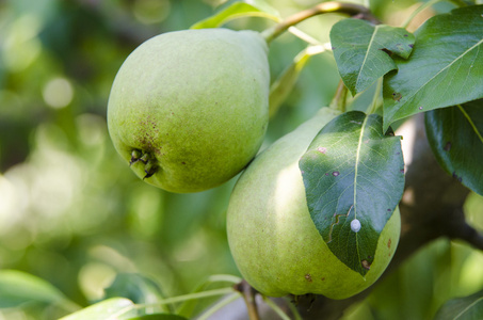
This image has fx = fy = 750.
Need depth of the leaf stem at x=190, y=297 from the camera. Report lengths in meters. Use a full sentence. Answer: In this image, the depth of the leaf stem at x=190, y=297 is roughly 0.363 m.
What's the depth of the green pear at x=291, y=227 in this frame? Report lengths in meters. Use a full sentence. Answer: Along the camera's viewing axis, the green pear at x=291, y=227 is 0.284 m out.
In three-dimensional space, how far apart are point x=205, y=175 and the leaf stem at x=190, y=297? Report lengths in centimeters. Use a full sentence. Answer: Measured point to point, point x=205, y=175 and the leaf stem at x=190, y=297 are 8.1 cm apart.
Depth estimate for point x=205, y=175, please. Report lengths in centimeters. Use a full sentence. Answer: Point x=205, y=175 has a depth from the camera of 30.9 cm.
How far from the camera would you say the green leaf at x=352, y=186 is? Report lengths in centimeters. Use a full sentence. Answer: The camera is separated from the green leaf at x=352, y=186 by 27.4 cm.
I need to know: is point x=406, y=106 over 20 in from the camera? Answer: no
